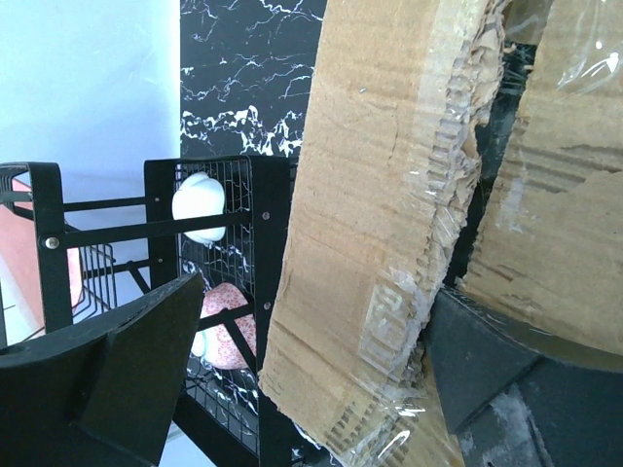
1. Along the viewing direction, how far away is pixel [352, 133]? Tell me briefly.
From where the picture was taken, pixel [352, 133] is about 12.9 cm away.
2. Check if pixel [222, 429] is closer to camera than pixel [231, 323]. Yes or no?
no
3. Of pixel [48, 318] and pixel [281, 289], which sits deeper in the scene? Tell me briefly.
From the camera's viewpoint, the farther of pixel [48, 318] and pixel [281, 289] is pixel [48, 318].
